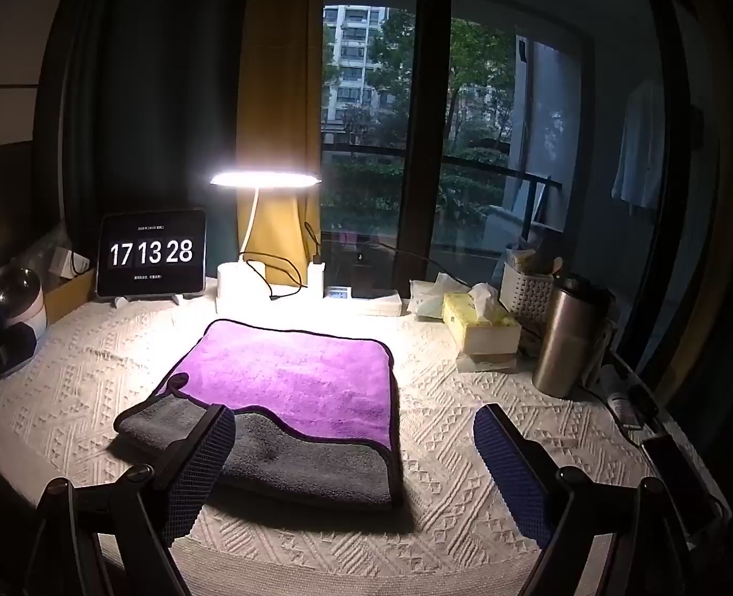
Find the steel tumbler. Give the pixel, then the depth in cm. x=564, y=339, 36.9cm
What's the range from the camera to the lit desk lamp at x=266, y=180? I'd estimate 42.0cm.
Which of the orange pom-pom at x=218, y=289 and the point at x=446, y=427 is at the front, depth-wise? No orange pom-pom in view, so I can't say.
